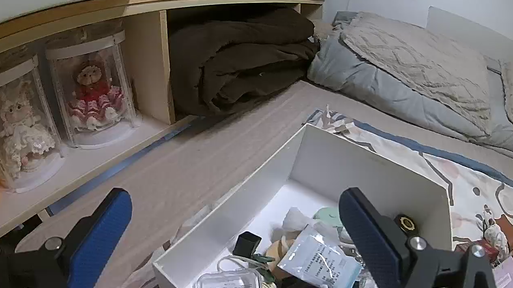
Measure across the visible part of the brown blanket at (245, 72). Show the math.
Physical size ~ 19.6 cm
Endpoints: (236, 21), (251, 104)
Size in pixels = sqrt((251 - 236)**2 + (104 - 21)**2) = 84 px
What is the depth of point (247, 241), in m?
0.285
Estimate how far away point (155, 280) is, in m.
0.235
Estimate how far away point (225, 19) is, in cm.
67.9
